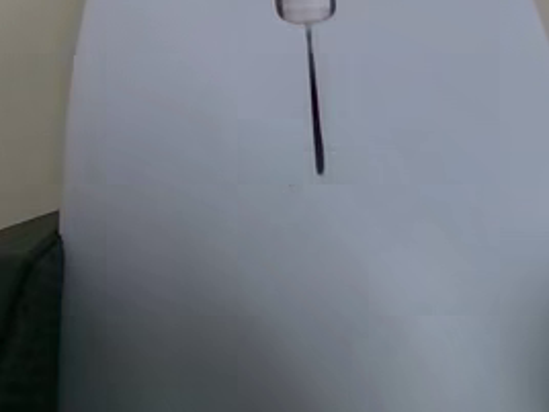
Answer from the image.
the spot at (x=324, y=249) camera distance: 79 mm
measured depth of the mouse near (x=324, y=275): 78 mm
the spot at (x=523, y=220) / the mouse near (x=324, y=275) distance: 22 mm
